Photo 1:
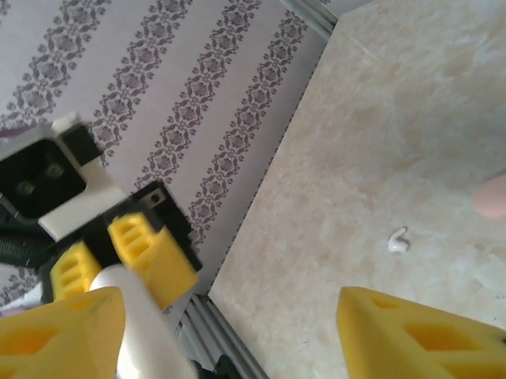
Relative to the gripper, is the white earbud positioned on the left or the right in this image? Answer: right
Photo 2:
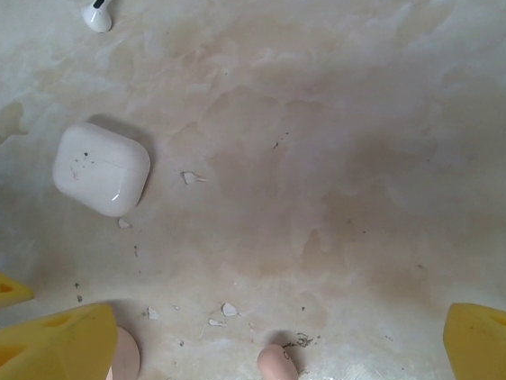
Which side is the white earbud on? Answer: left
